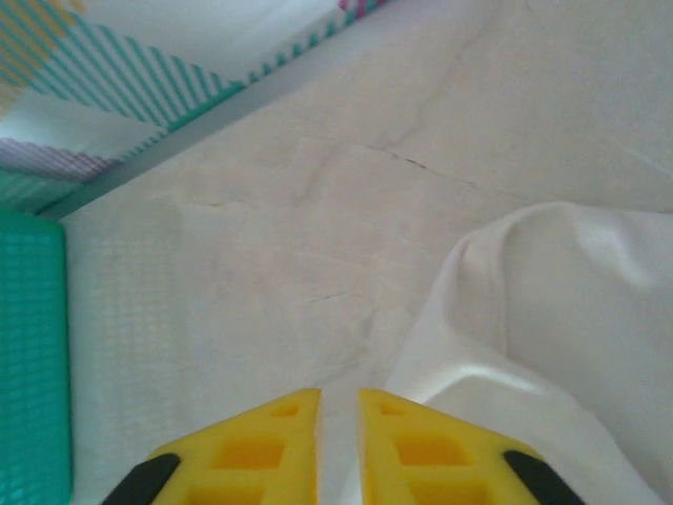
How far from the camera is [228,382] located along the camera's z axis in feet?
0.79

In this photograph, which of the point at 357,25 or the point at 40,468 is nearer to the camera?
the point at 357,25

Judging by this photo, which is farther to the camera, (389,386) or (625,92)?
(389,386)

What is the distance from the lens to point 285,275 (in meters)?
0.21

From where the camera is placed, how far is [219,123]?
0.890 ft

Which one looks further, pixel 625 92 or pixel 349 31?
pixel 349 31

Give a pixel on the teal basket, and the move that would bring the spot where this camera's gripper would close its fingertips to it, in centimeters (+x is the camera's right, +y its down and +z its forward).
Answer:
(32, 358), offset (-26.8, 5.8, 27.2)

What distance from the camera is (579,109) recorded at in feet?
0.42

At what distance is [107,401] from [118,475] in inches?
2.34

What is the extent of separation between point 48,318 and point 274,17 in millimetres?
346

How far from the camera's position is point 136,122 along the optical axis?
297 millimetres

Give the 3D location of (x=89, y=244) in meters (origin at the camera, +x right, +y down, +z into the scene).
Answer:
(-0.219, -0.008, 0.372)

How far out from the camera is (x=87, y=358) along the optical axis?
374mm

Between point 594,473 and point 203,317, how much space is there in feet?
0.69

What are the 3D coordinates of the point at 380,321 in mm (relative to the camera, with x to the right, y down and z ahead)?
(21, 29, 175)

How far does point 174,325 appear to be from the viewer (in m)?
0.28

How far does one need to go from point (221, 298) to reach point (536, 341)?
0.567 ft

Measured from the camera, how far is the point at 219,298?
24.7 cm
